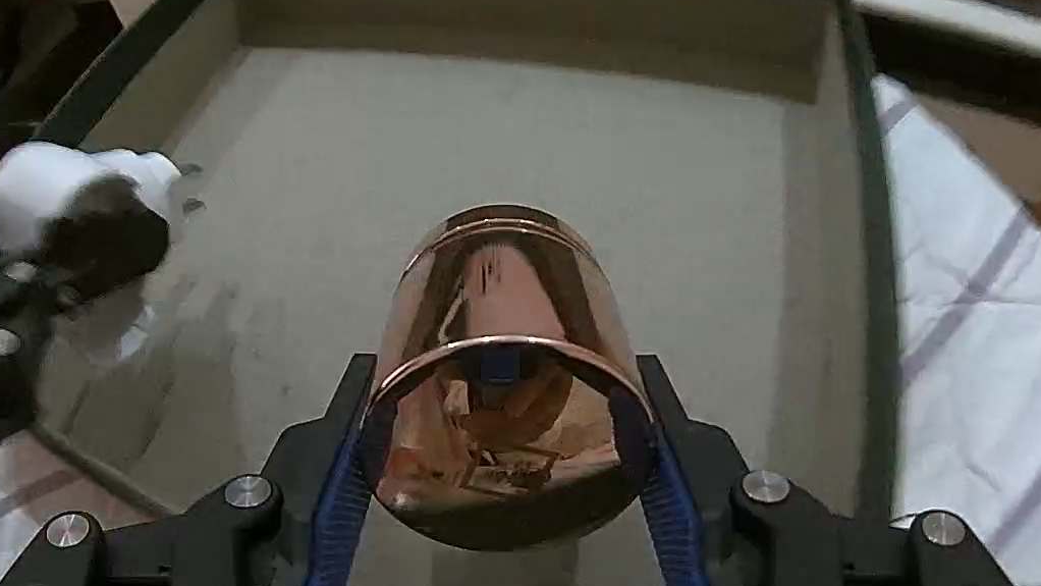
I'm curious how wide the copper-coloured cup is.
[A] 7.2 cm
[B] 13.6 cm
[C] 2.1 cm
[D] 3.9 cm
D
